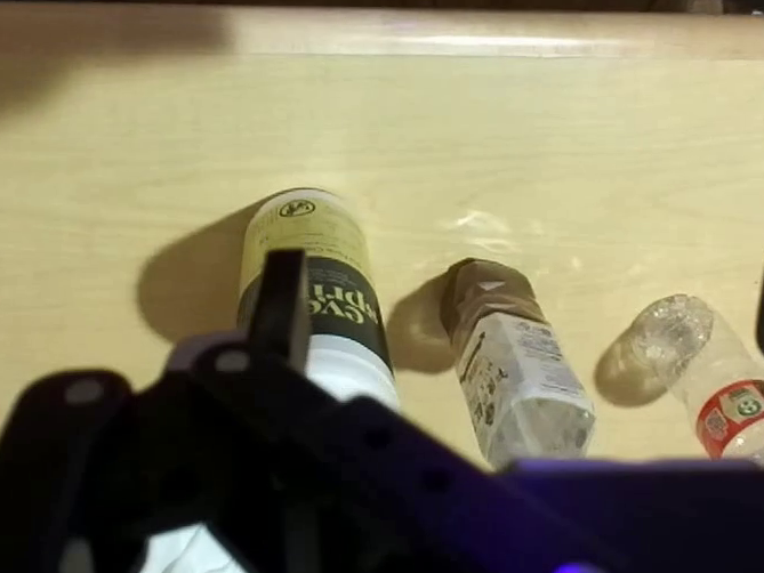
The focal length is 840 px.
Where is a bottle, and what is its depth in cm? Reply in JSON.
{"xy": [532, 416], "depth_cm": 46.6}
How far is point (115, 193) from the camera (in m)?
0.57
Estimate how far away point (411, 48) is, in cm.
55.0
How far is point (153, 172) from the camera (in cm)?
56.6
